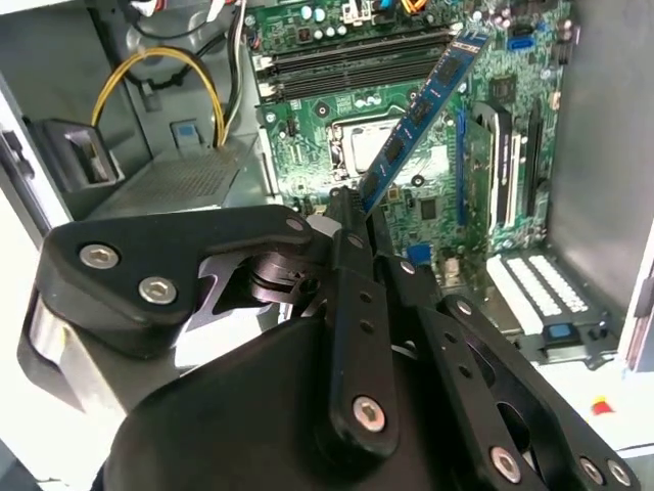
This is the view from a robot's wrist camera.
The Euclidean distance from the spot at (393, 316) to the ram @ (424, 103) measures 9.1 cm.
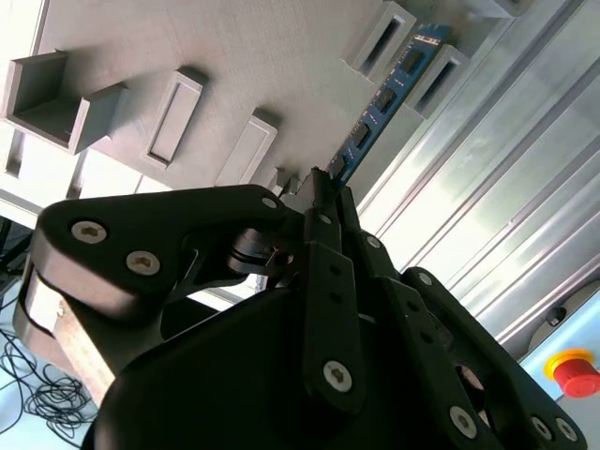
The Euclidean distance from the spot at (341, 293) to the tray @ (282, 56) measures 15.9 cm.
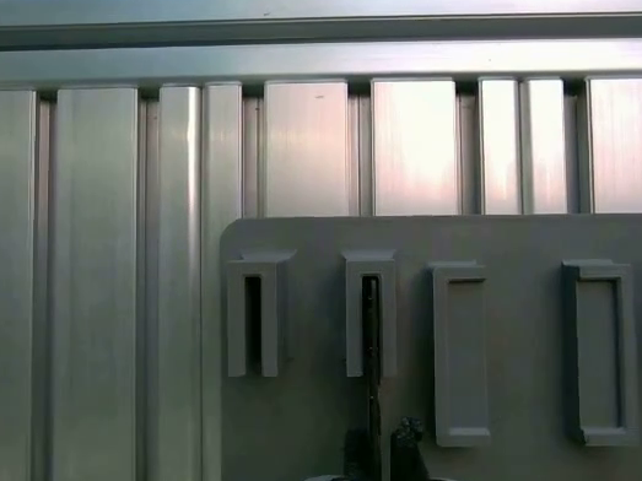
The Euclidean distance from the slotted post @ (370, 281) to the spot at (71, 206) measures 11.3 cm.
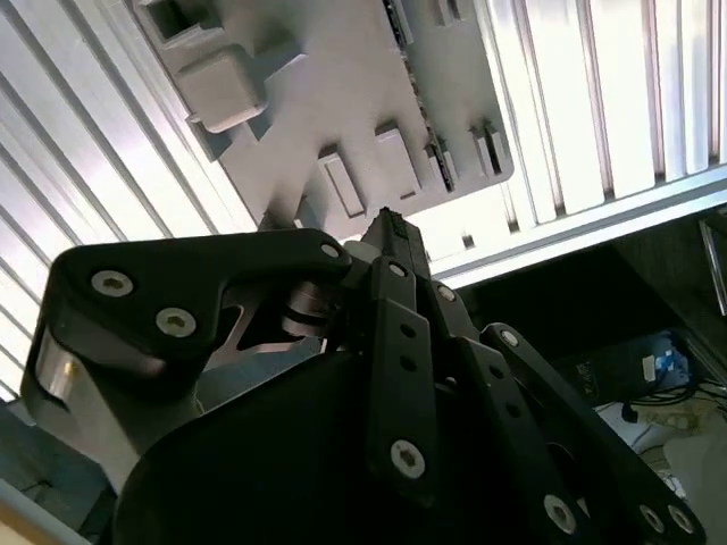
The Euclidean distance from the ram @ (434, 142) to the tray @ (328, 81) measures 8.7 cm.
